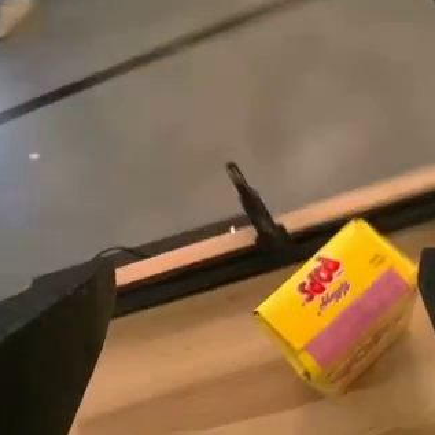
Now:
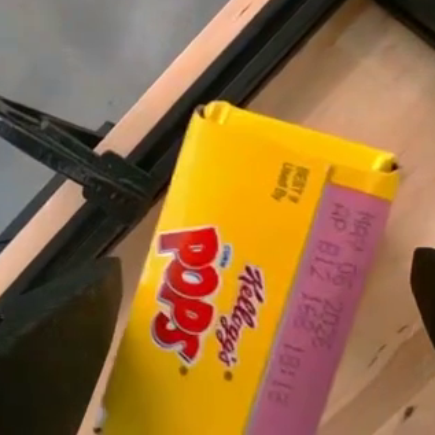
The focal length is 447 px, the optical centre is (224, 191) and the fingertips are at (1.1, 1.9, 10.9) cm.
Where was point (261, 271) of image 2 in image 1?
[350, 285]
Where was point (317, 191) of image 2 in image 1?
[385, 268]
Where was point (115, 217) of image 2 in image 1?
[264, 261]
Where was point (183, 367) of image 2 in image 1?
[303, 303]
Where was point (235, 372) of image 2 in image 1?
[322, 314]
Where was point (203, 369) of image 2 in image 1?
[311, 307]
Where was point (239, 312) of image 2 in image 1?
[335, 294]
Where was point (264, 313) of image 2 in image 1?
[344, 299]
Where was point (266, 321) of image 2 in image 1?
[343, 302]
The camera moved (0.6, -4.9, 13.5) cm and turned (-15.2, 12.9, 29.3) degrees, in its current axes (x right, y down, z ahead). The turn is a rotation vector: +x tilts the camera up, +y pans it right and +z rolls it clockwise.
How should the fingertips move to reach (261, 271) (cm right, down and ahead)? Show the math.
Match in image 1: (350, 285)
Lens distortion: small
Corrected for the turn = (350, 285) rotated by (15.2, -12.9, -29.3) degrees = (248, 123)
Parallax in y = 123 - 271 = -148 px
Pixels from centre = 123 - 191 = -68 px
Depth = (focal length * move down - pixels from centre * move ahead) / parallax = (447 * (-4.9) - (-68) * 13.5) / (-148) = (-2190.3 - (-918)) / (-148) = -1272.3 / (-148) = 8.6 cm
Right of the camera = (x - centre x) * depth / focal length = (261 - 224) * 8.6 / 447 = 0.7 cm
Down from the camera = (y - centre y) * depth / focal length = (271 - 191) * 8.6 / 447 = 1.5 cm
From the fingertips = (right, down, depth) - fingertips = (0.7, 1.5, 8.6) - (1.1, 1.9, 10.9) = (-0.4, -0.4, -2.3) cm
Would the fingertips close on that exact spot? maybe
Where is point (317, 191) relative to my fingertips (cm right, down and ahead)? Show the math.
Match in image 1: (385, 268)
Lens distortion: small
Corrected for the turn = (385, 268) rotated by (15.2, -12.9, -29.3) degrees = (270, 92)
Parallax in y = 92 - 191 = -99 px
Pixels from centre = 92 - 191 = -99 px
Depth = (focal length * move down - pixels from centre * move ahead) / parallax = (447 * (-4.9) - (-99) * 13.5) / (-99) = (-2190.3 - (-1336.5)) / (-99) = -853.8 / (-99) = 8.6 cm
Right of the camera = (x - centre x) * depth / focal length = (317 - 224) * 8.6 / 447 = 1.8 cm
Down from the camera = (y - centre y) * depth / focal length = (191 - 191) * 8.6 / 447 = 0.0 cm
From the fingertips = (right, down, depth) - fingertips = (1.8, 0.0, 8.6) - (1.1, 1.9, 10.9) = (0.7, -1.9, -2.3) cm
Would the fingertips close on that exact spot? no
